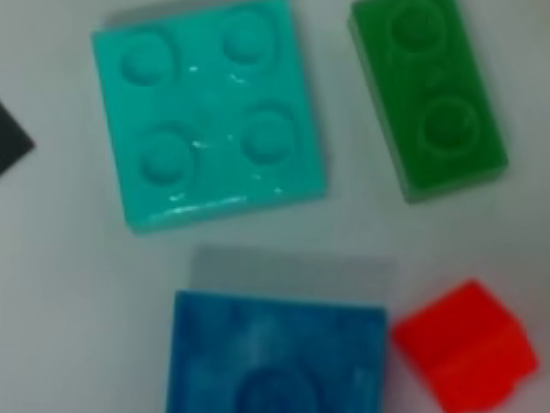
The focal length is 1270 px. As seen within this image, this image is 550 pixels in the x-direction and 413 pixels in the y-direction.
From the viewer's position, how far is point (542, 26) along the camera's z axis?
0.669ft

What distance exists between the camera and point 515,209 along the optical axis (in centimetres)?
20.0

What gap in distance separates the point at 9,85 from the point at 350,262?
0.202 ft

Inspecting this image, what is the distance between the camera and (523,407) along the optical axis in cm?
19.6

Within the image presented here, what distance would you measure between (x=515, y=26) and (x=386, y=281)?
4.5cm

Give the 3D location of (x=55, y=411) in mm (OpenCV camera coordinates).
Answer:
(-34, 32, 197)

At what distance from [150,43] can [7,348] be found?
0.053 meters

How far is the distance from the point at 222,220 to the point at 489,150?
43 mm

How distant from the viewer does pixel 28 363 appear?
0.198 m

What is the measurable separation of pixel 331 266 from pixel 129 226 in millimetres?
32

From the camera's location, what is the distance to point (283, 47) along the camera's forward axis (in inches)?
7.74

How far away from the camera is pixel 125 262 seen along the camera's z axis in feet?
0.657

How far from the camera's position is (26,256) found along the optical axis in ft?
0.658

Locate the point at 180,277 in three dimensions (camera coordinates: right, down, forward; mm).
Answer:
(-15, 11, 200)

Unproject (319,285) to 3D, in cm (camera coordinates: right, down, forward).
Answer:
(0.7, 1.2, 19.9)

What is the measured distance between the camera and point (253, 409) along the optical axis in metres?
0.187

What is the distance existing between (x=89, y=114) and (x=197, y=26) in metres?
0.023

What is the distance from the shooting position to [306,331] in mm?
188
